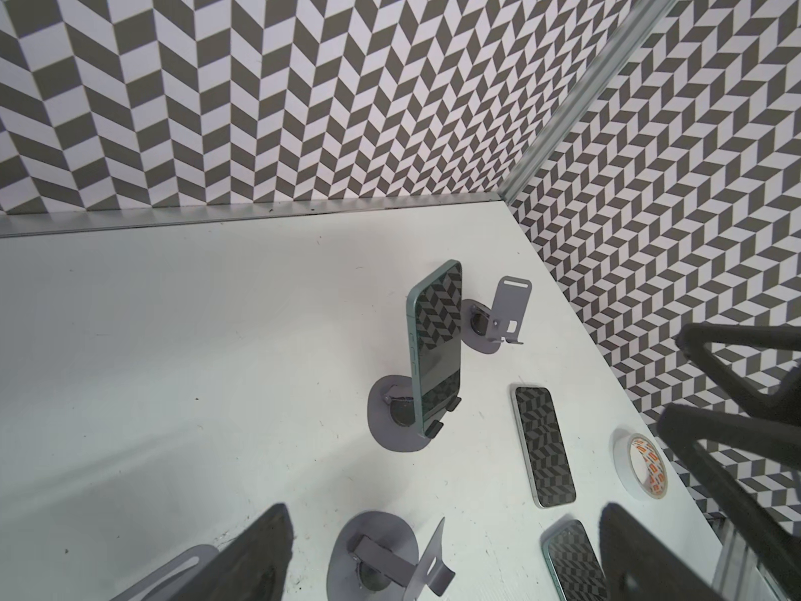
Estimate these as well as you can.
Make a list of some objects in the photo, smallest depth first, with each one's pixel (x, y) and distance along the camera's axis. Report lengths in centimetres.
- teal smartphone: [433, 305]; 26.5 cm
- gray phone stand: [374, 557]; 28.2 cm
- gray phone stand: [391, 420]; 37.3 cm
- black smartphone: [576, 573]; 39.2 cm
- black smartphone: [552, 484]; 43.1 cm
- gray phone stand: [487, 328]; 45.5 cm
- white tape roll: [639, 466]; 52.7 cm

